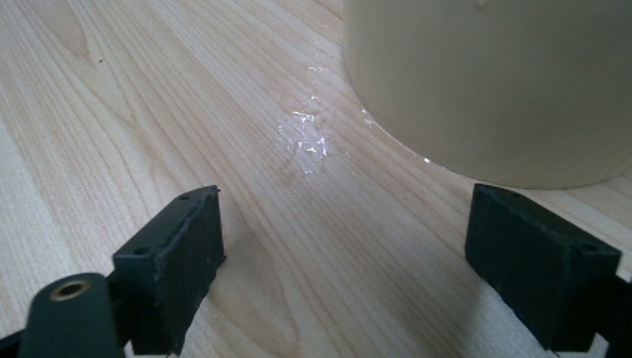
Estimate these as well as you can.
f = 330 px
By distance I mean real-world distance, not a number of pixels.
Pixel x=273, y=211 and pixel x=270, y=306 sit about 0.030 m from each other.
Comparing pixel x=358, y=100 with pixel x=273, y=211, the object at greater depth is pixel x=358, y=100.
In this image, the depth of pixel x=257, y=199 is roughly 0.112 m.
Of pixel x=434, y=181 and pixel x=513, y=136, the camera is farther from pixel x=434, y=181.
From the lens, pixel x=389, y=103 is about 0.115 m away.
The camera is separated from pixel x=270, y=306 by 0.094 m.
